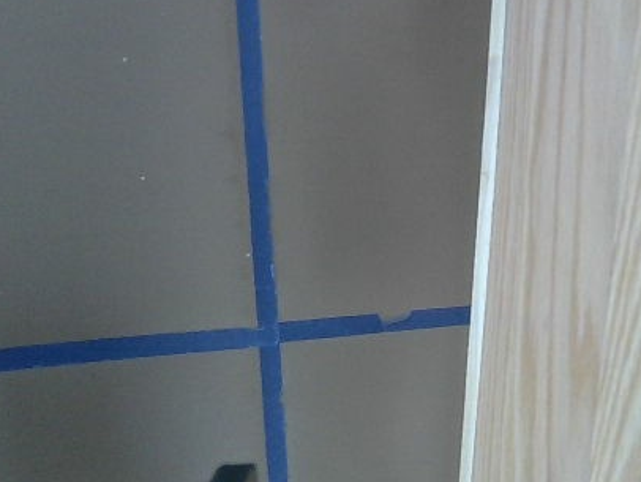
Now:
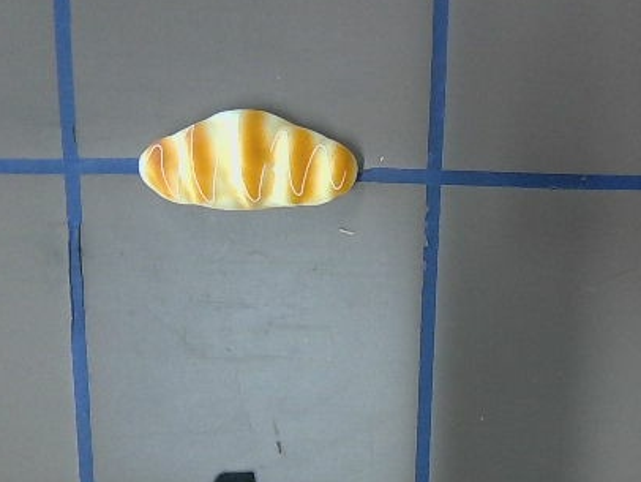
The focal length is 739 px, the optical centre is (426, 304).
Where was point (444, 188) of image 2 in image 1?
out of view
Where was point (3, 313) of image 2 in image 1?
out of view
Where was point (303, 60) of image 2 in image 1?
out of view
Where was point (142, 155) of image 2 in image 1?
out of view
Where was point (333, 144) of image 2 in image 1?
out of view
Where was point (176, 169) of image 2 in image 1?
out of view
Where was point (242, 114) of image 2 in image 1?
out of view
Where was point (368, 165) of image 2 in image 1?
out of view
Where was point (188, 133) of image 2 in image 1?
out of view
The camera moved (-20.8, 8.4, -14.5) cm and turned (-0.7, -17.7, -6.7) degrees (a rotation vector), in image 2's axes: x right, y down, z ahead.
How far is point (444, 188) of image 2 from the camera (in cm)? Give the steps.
In image 1: out of view, so can't triangulate
Depth ≈ 48.7 cm
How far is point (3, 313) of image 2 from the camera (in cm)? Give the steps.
In image 1: out of view, so can't triangulate
Depth ≈ 49.9 cm
